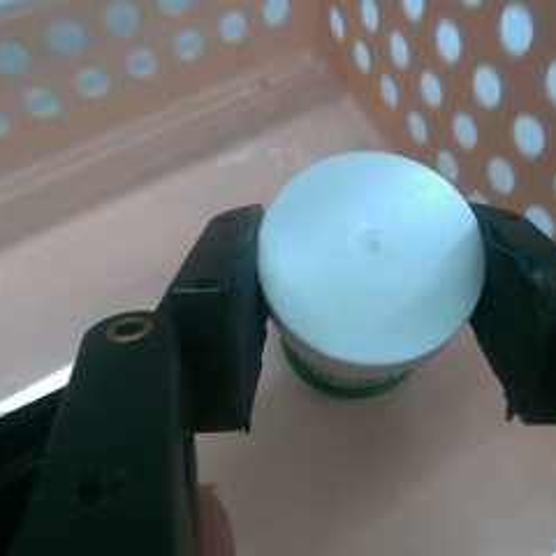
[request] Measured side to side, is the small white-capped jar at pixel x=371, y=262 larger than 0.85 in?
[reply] yes
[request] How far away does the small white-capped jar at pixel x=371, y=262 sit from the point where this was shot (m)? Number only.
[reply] 0.080
